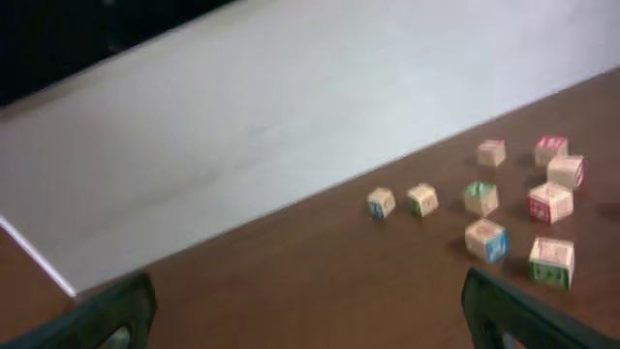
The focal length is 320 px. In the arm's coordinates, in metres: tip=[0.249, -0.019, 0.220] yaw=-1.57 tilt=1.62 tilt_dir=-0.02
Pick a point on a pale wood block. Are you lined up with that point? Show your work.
Pale wood block: pixel (552, 256)
Going straight down, the gripper lands: below the image
Gap right in the image ≈ 0.169 m
Gap up in the image ≈ 0.165 m
Image right, in the arm's axes = (cos(yaw), sin(yaw)) = (cos(-1.57), sin(-1.57)) = (0.001, -1.000)
Image up, in the arm's axes = (-sin(yaw), cos(yaw)) = (1.000, 0.001)
Move = gap right * image right + gap up * image up = 0.169 * (0.001, -1.000) + 0.165 * (1.000, 0.001) = (0.165, -0.169) m
Goal = tip + move = (0.249, -0.019) + (0.165, -0.169) = (0.414, -0.188) m
Distance to move = sqrt(0.165^2 + (-0.169)^2) = 0.236 m
Lined up (within 0.02 m)? 0.236 >= 0.02, so no
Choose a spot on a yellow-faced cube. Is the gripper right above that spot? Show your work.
Yellow-faced cube: pixel (422, 202)
Going straight down, the gripper lands: below the image
Gap right in the image ≈ 0.097 m
Gap up in the image ≈ 0.331 m
Image right, in the arm's axes = (cos(yaw), sin(yaw)) = (cos(-1.57), sin(-1.57)) = (0.001, -1.000)
Image up, in the arm's axes = (-sin(yaw), cos(yaw)) = (1.000, 0.001)
Move = gap right * image right + gap up * image up = 0.097 * (0.001, -1.000) + 0.331 * (1.000, 0.001) = (0.331, -0.097) m
Goal = tip + move = (0.249, -0.019) + (0.331, -0.097) = (0.580, -0.116) m
Distance to move = sqrt(0.331^2 + (-0.097)^2) = 0.345 m
Lined up (within 0.02 m)? 0.345 >= 0.02, so no
